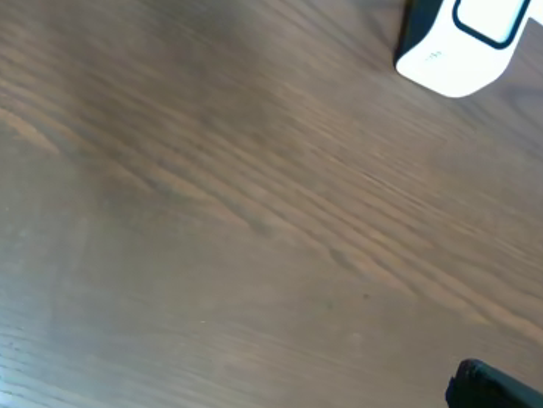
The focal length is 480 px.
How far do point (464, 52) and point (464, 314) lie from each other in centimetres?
24.9

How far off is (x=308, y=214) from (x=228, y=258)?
8.4 centimetres

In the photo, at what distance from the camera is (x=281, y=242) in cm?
41.4

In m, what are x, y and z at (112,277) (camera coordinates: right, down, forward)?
(-0.121, 0.056, 0.349)

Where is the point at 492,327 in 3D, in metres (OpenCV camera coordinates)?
(0.221, 0.126, 0.507)

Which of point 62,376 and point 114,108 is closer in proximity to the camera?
point 62,376

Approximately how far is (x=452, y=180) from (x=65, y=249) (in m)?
0.38

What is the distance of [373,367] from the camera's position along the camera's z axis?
0.44 m

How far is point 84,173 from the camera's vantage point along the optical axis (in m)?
0.35

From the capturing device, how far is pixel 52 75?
346 mm

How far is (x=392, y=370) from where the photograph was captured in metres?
0.45

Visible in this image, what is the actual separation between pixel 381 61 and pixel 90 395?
397 mm

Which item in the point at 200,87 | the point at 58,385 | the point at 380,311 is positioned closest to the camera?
the point at 58,385

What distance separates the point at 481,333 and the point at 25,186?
44.7 cm

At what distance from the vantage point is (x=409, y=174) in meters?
0.48

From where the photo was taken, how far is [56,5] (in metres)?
0.35

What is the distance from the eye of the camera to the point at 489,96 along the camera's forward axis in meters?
0.54

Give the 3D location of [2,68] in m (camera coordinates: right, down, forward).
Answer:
(-0.198, -0.100, 0.332)

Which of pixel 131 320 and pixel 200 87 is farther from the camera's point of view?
pixel 200 87

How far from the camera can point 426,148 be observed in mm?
496

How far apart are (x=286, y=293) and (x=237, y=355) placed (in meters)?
0.07

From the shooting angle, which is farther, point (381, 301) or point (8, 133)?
point (381, 301)

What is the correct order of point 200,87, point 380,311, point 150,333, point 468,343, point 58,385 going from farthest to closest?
point 468,343 → point 380,311 → point 200,87 → point 150,333 → point 58,385
